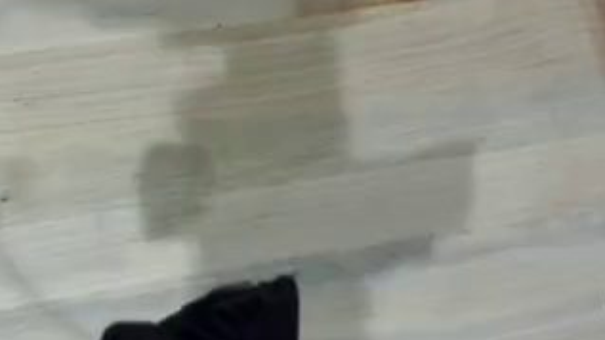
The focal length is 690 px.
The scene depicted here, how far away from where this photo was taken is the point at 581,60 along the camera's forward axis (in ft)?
1.40

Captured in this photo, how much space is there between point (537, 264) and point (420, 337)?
0.09 meters

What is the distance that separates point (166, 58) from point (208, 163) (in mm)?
62

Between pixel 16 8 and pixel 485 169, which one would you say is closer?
pixel 16 8

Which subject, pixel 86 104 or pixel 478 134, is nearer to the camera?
pixel 86 104

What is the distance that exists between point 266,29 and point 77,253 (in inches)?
6.55

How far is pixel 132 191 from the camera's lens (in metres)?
0.40

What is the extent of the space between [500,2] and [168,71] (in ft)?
0.64

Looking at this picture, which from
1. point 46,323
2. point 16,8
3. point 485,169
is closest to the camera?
point 16,8

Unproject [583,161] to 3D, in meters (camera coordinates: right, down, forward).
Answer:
(0.174, -0.005, 0.436)

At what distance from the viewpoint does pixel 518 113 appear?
1.395 ft

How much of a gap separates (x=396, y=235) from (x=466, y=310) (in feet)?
0.23

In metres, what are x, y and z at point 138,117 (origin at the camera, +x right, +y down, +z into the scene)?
(-0.091, -0.029, 0.391)

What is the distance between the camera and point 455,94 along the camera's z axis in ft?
1.37

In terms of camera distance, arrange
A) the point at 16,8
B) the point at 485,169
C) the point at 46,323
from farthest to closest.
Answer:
1. the point at 485,169
2. the point at 46,323
3. the point at 16,8

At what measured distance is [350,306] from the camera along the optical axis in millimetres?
428

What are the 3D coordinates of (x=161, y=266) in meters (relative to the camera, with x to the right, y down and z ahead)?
(-0.083, 0.057, 0.406)

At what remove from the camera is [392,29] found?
406 mm

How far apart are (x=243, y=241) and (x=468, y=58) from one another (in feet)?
0.56

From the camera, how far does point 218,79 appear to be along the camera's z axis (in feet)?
1.30

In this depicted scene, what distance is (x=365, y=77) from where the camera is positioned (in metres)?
0.41

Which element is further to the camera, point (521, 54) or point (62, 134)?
point (521, 54)

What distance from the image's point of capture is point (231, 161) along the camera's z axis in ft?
1.32
